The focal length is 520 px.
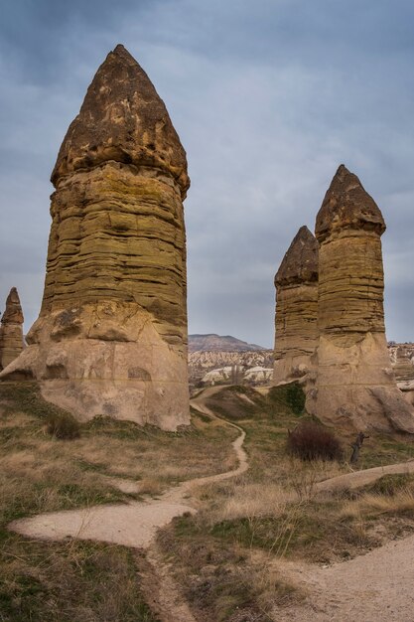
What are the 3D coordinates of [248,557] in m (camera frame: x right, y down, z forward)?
(0.37, 2.17, 4.54)

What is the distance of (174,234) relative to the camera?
1694 cm

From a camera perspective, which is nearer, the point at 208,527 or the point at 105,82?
the point at 208,527

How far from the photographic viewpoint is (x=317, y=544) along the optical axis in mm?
4832

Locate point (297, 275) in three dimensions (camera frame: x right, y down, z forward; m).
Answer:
(5.14, -2.00, 29.34)

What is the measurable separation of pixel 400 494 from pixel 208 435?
33.9ft

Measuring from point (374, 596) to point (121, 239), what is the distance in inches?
534

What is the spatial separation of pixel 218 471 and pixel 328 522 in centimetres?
535

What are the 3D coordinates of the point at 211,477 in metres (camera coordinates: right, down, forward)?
(0.10, 3.18, 9.88)

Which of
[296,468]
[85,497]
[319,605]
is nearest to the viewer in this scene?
[319,605]

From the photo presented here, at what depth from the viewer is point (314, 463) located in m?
11.2

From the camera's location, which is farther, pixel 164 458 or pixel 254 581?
pixel 164 458

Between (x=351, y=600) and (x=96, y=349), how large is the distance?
12.0m

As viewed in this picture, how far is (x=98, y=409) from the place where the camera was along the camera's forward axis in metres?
14.0

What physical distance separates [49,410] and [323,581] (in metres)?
11.1

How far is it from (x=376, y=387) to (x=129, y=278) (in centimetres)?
914

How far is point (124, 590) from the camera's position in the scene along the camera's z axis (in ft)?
13.1

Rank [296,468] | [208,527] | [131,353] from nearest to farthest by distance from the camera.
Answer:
[208,527] < [296,468] < [131,353]

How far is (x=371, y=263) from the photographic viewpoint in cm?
1873

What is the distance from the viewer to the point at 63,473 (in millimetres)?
8273

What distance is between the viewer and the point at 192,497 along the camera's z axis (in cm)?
785

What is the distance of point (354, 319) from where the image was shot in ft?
60.1

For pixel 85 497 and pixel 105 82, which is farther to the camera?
pixel 105 82
